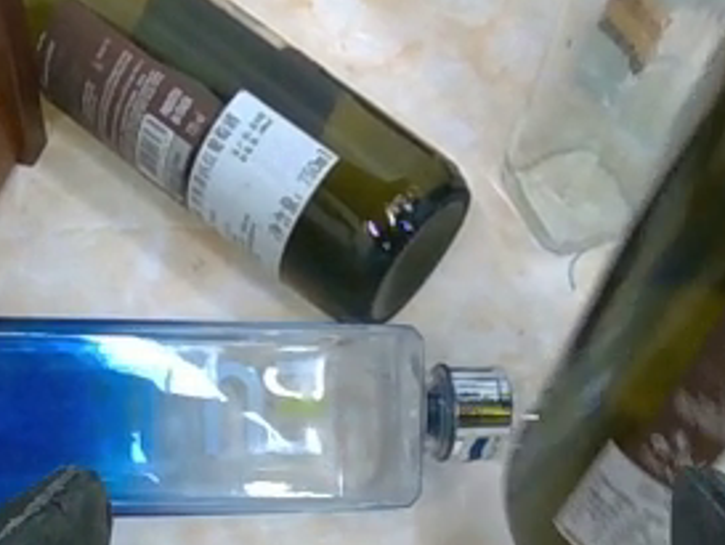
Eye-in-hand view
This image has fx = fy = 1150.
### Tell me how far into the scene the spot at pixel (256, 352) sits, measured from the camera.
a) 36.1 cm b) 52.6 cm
a

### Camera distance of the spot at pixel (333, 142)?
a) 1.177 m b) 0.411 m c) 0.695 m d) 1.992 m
b

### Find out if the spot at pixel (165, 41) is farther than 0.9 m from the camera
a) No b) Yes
a

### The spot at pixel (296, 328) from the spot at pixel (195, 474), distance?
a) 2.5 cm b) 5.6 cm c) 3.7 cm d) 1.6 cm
b

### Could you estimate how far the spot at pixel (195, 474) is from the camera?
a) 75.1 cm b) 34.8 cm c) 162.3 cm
b

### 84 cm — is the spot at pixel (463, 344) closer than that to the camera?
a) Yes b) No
a

